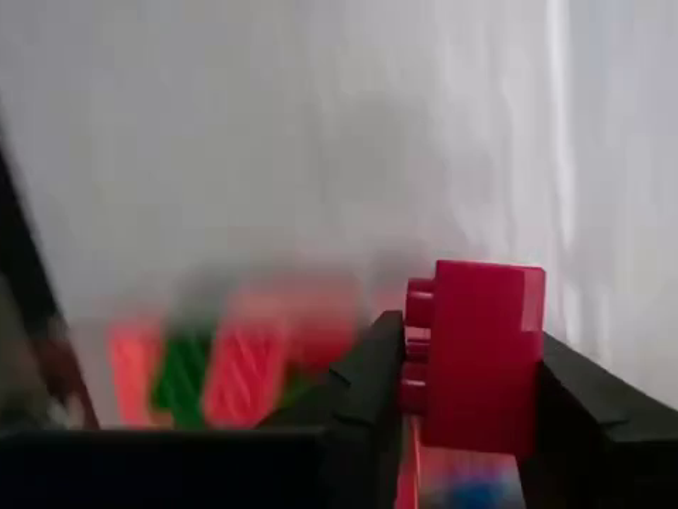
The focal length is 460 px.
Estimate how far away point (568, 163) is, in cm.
25.8
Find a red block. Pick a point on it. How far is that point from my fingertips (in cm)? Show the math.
Where the fingertips would meet: at (452, 334), depth: about 10.9 cm
Red block: at (472, 355), depth: about 7.8 cm
Forward = object depth - fingertip depth = 7.8 - 10.9 = -3.1 cm
Right of the fingertips: about 0.0 cm
Down from the fingertips: about -0.2 cm
Distance = sqrt(forward^2 + right^2 + down^2) = sqrt((-3.1)^2 + 0.0^2 + (-0.2)^2) = 3.1 cm
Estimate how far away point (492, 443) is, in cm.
7.8
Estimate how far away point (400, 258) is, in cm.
27.3
